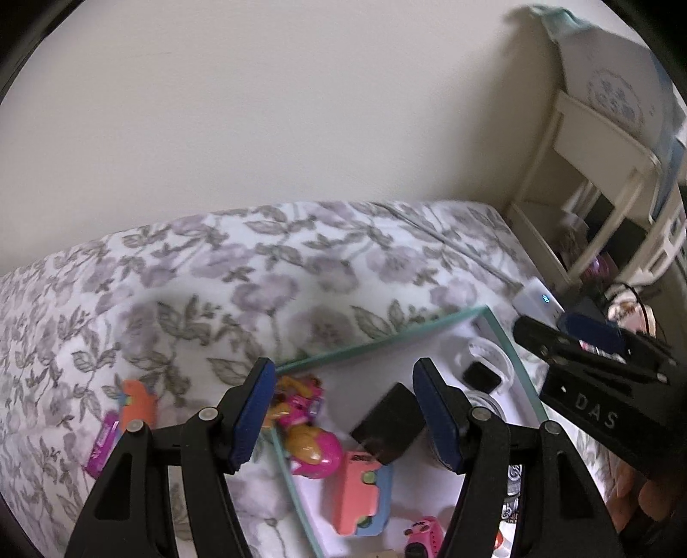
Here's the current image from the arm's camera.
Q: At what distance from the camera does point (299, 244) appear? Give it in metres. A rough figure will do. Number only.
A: 0.31
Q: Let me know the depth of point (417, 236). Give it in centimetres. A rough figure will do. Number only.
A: 34
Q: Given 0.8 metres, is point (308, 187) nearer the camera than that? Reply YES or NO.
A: YES
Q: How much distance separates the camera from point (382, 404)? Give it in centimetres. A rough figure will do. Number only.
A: 17
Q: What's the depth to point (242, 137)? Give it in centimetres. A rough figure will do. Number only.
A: 28
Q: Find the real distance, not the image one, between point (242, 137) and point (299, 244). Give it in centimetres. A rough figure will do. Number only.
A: 17
